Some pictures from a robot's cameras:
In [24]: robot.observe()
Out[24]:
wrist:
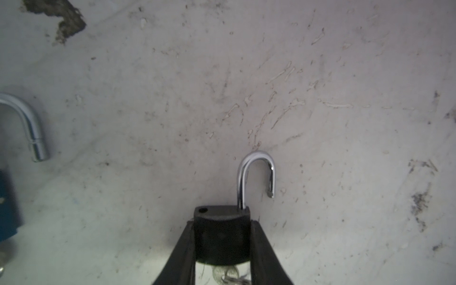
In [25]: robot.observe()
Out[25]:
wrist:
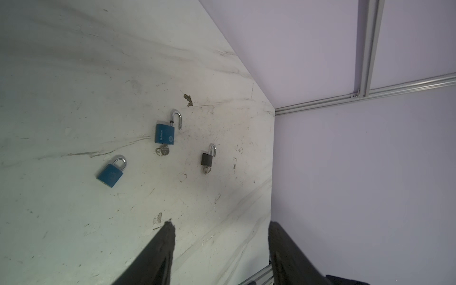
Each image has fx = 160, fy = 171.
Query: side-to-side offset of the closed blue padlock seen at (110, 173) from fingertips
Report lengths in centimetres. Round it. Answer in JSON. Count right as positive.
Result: {"right_cm": -17}
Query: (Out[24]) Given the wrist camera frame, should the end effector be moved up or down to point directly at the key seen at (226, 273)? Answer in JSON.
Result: {"result": "down"}
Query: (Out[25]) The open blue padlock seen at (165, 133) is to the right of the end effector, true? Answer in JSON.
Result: {"result": false}
